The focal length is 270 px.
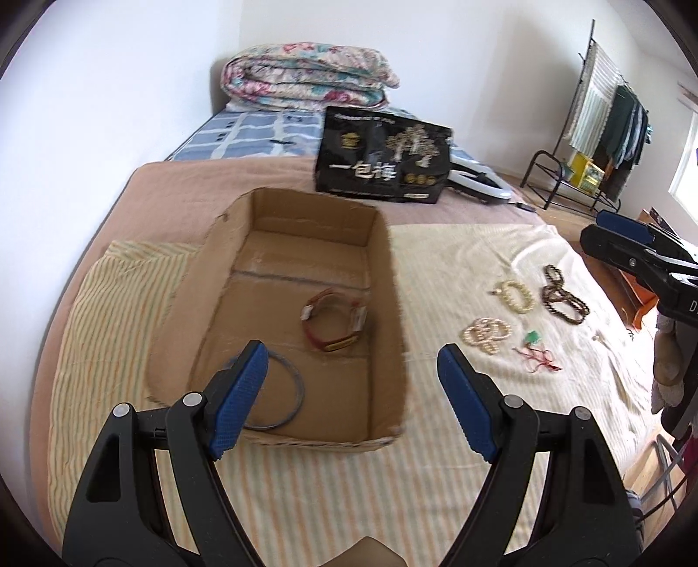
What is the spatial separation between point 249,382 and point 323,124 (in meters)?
0.390

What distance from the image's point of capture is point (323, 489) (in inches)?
6.05

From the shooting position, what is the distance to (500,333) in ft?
0.927

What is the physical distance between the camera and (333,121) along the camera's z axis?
37.0cm

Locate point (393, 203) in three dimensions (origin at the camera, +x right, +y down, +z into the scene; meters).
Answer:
(0.077, -0.126, 0.460)

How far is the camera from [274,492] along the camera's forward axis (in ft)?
0.475

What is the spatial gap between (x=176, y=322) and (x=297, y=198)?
0.201 m

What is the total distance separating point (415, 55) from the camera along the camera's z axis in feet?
3.902

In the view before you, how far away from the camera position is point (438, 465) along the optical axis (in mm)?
175

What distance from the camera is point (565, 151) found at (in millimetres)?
1504

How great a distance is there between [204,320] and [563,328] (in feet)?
1.520

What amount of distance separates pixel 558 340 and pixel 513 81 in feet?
6.680

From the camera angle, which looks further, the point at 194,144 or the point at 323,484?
the point at 194,144

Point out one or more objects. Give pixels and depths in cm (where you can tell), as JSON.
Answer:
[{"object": "grey bangle", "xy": [279, 393]}, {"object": "striped yellow cloth", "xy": [332, 489], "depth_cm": 15.5}, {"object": "blue checked sheet", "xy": [249, 135], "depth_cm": 67.4}, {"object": "red-strap watch", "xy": [334, 323], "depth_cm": 25.7}, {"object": "cream bead bracelet", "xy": [517, 295]}, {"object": "clothes rack", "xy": [611, 118]}]

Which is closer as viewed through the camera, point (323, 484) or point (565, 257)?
point (323, 484)

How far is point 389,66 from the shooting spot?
2.893 feet

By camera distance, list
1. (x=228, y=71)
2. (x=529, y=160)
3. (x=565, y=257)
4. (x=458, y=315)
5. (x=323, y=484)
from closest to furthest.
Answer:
(x=323, y=484) → (x=458, y=315) → (x=565, y=257) → (x=228, y=71) → (x=529, y=160)

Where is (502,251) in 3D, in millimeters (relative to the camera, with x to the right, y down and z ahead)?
(260, -39, 404)
